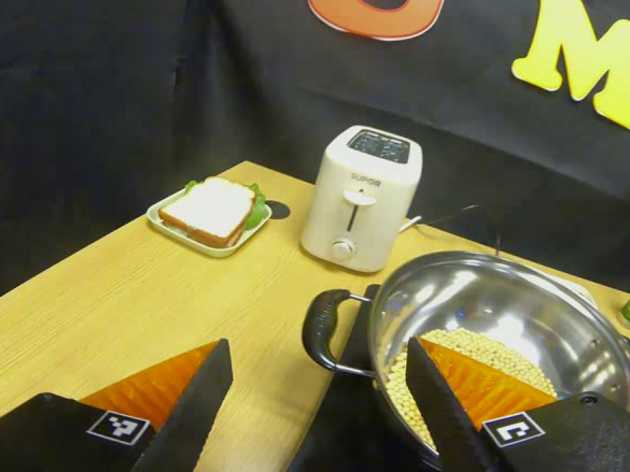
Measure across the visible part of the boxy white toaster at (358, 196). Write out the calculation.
Physical size: about 11.1 cm
Opposite edges: (315, 182), (406, 213)
Size in the image = sqrt((406 - 315)^2 + (213 - 182)^2) = 96 px
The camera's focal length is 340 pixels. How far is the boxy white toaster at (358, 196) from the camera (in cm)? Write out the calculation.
Depth = focal length * physical size / size in the image = 340 * 11.1 / 96 = 39.3 cm
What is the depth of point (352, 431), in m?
0.198
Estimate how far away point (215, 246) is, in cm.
37.0
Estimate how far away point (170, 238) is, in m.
0.382
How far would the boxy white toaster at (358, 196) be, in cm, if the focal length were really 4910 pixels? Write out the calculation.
Depth = focal length * physical size / size in the image = 4910 * 11.1 / 96 = 567.7 cm
